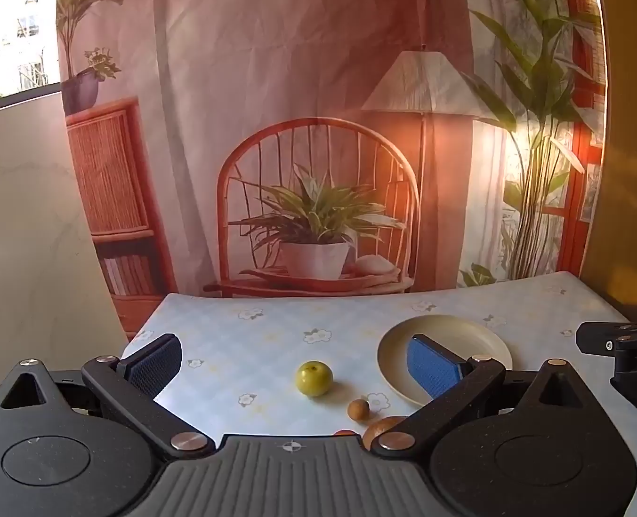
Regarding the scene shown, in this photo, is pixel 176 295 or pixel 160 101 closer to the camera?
pixel 160 101

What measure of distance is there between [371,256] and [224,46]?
503mm

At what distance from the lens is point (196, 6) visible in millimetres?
495

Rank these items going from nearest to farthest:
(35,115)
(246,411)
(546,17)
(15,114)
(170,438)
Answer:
(170,438)
(246,411)
(546,17)
(15,114)
(35,115)

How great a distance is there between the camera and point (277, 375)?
0.47 m

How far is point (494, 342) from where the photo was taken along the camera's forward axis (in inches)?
18.38

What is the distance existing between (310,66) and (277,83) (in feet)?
0.22

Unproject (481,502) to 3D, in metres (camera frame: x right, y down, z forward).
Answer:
(0.027, 0.039, 0.042)

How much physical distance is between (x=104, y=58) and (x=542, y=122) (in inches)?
35.78

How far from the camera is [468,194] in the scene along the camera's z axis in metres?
0.68

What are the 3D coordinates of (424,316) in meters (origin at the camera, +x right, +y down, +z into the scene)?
(0.167, 0.091, 0.533)

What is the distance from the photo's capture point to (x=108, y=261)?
28.60 inches

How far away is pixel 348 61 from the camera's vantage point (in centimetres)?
55.5

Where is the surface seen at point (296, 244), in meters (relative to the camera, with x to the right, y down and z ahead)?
(-0.045, -0.028, 0.718)

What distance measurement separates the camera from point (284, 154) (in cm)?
63.4

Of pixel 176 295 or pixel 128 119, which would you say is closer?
pixel 128 119

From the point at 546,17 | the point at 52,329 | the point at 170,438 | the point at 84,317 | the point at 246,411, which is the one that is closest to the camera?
the point at 170,438

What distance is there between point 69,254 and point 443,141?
98.3 centimetres

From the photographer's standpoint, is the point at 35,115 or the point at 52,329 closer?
the point at 35,115

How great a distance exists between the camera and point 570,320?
51.5 cm

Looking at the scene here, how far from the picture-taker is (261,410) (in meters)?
0.41

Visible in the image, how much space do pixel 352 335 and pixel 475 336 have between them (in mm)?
194

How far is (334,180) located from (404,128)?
169 millimetres
